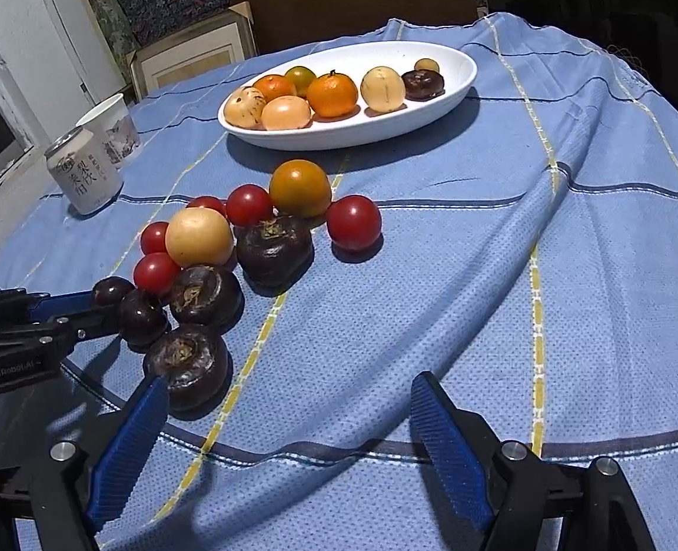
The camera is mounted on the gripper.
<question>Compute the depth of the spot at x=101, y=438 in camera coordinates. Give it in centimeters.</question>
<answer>Approximately 6.9 cm</answer>
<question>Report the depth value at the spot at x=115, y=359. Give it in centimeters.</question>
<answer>Approximately 18.5 cm</answer>
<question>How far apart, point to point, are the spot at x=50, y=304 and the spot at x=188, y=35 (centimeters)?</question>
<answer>Approximately 148.4 cm</answer>
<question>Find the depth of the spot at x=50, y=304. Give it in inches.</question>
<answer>Approximately 6.9 in</answer>
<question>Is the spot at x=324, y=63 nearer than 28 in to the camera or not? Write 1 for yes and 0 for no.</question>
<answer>1</answer>
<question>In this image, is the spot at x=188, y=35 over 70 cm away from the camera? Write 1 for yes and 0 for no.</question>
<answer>1</answer>
